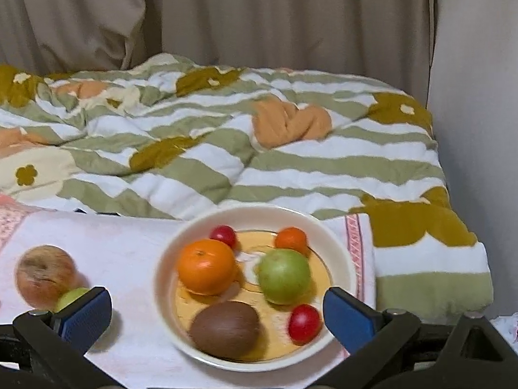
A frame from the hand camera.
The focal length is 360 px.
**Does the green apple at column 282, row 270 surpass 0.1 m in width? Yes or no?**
no

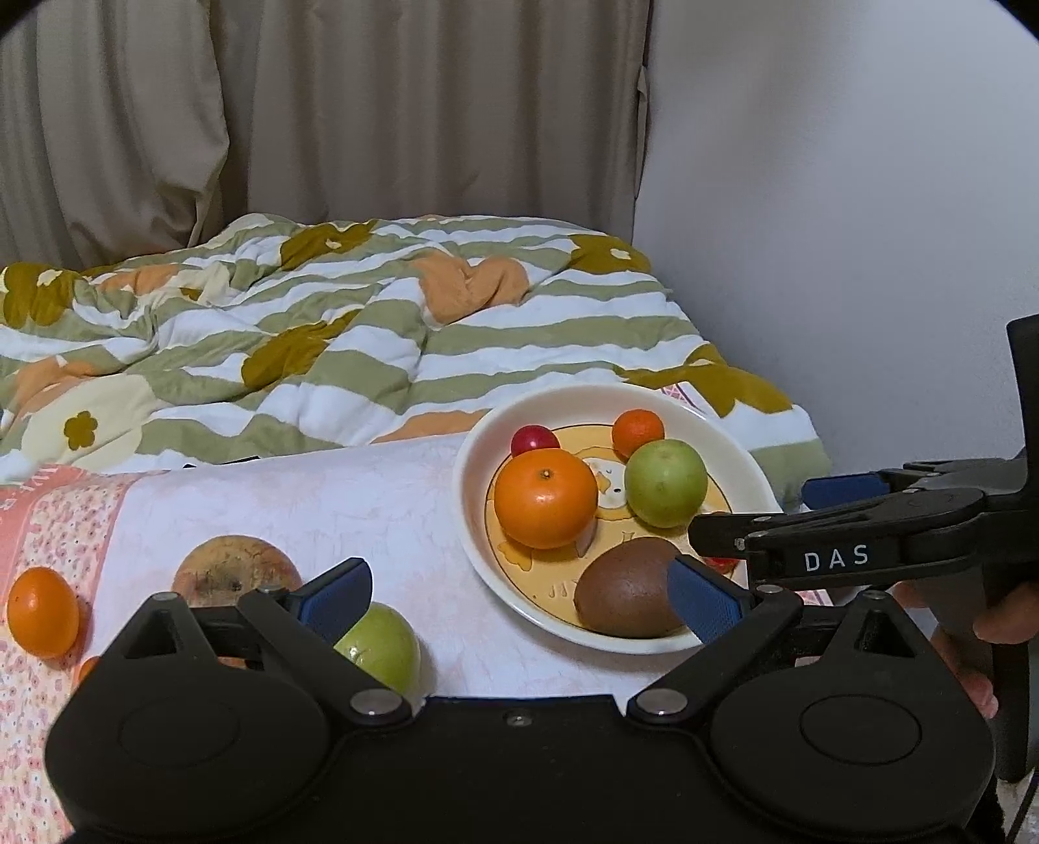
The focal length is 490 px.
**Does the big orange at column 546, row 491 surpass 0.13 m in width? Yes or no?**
no

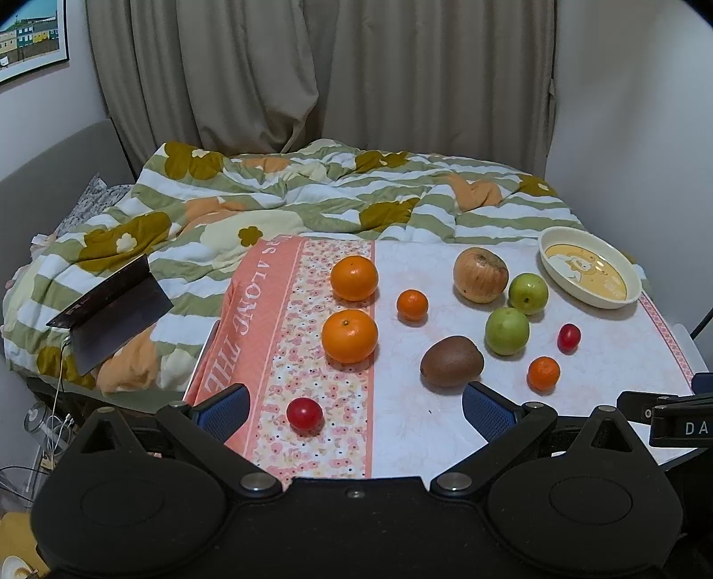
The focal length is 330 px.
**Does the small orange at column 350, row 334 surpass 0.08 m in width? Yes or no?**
no

